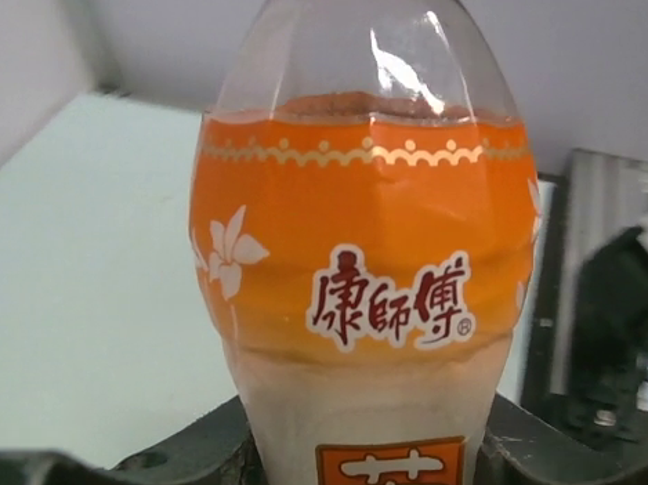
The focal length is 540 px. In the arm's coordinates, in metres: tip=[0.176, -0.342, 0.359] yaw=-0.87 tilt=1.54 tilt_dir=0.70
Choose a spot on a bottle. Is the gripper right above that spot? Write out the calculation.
Bottle: at (365, 220)
Where the gripper would land: (371, 361)
Offset right in the picture ≈ 0.002 m
Offset up in the picture ≈ -0.027 m (measured parallel to the ground, though from here the point appears above the landing spot)
Picture right, in the arm's axes = (cos(yaw), sin(yaw)) = (cos(-0.87), sin(-0.87)) = (0.645, -0.764)
Picture up, in the arm's axes = (-sin(yaw), cos(yaw)) = (0.764, 0.645)
Move = offset right * picture right + offset up * picture up = 0.002 * (0.645, -0.764) + (-0.027) * (0.764, 0.645) = (-0.019, -0.019) m
Goal = tip + move = (0.176, -0.342) + (-0.019, -0.019) = (0.157, -0.361) m
Distance to move = sqrt((-0.019)^2 + (-0.019)^2) = 0.027 m
Lined up (within 0.02 m)? 0.027 >= 0.02, so no
